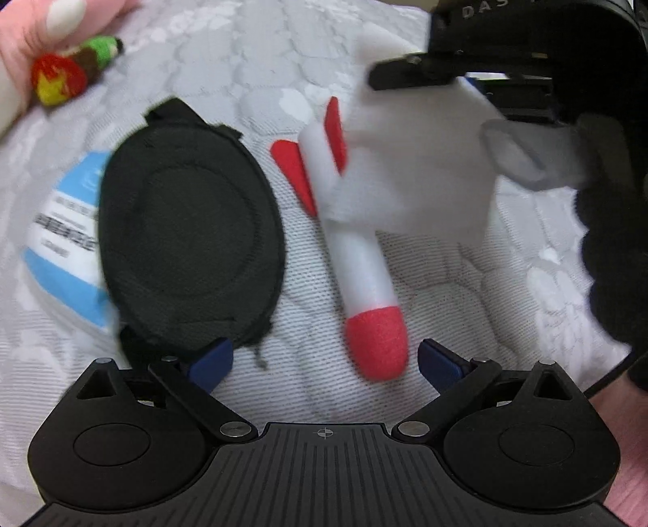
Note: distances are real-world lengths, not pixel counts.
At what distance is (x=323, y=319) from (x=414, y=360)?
6.1 cm

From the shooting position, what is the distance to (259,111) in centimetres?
23.2

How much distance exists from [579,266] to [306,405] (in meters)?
0.331

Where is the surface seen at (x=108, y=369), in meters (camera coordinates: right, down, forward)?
(-0.069, 0.032, 0.075)

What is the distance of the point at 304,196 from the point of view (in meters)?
0.200

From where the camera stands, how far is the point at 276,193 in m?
0.199

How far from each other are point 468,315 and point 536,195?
211mm

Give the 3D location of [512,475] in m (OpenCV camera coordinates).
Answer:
(0.036, 0.040, 0.040)

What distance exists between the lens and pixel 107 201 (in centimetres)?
11.9

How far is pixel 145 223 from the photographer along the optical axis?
0.416 ft

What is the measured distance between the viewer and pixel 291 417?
14.5 centimetres

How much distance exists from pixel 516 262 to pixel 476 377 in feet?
0.645

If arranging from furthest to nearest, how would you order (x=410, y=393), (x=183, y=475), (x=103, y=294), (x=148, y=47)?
(x=148, y=47)
(x=410, y=393)
(x=103, y=294)
(x=183, y=475)

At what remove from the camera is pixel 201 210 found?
5.83 inches

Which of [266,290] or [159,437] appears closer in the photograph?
[159,437]

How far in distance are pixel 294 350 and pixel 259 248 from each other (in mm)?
59

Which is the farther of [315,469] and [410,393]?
[410,393]

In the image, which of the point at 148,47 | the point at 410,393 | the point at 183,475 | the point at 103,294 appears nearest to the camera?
the point at 183,475

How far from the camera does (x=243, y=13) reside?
1.082ft

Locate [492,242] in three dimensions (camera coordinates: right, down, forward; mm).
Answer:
(144, -22, 230)

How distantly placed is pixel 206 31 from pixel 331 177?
31.9cm

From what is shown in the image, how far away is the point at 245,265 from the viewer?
0.154 metres
